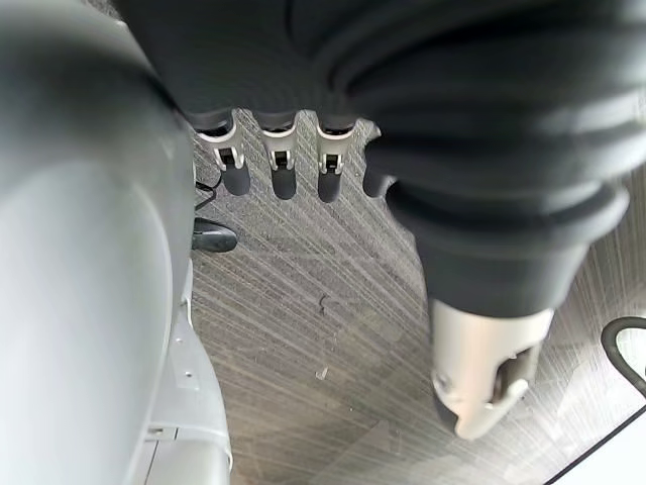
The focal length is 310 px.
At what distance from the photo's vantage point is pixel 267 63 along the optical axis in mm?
63

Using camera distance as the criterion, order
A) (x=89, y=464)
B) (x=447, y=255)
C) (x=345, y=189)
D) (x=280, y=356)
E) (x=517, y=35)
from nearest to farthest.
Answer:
(x=517, y=35) → (x=447, y=255) → (x=89, y=464) → (x=345, y=189) → (x=280, y=356)

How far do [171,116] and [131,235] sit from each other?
5.5cm

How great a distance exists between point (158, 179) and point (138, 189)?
0.012m

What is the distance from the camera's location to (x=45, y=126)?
0.285ft

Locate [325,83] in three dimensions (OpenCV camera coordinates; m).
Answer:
(0.000, -0.037, 0.065)

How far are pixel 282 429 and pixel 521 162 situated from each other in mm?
1219

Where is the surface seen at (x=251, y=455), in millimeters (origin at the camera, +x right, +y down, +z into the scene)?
(-264, 679, 1100)

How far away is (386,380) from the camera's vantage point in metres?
1.185

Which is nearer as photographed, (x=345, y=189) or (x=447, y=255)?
(x=447, y=255)

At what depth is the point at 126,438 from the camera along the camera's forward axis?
0.118m

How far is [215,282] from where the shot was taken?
0.731m

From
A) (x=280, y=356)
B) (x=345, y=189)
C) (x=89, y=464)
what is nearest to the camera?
(x=89, y=464)

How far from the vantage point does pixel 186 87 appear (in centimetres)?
7.4

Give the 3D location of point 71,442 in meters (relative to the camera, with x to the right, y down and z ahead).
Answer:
(-0.077, 0.054, 0.093)

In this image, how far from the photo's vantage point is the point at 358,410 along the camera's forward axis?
48.04 inches

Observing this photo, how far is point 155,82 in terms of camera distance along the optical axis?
0.124m

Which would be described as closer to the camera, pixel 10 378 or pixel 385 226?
pixel 10 378

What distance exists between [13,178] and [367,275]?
0.835m

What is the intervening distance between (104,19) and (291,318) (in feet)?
2.572

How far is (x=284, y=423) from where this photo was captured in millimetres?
1081

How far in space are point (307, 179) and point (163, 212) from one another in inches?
22.89

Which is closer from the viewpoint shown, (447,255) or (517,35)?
(517,35)
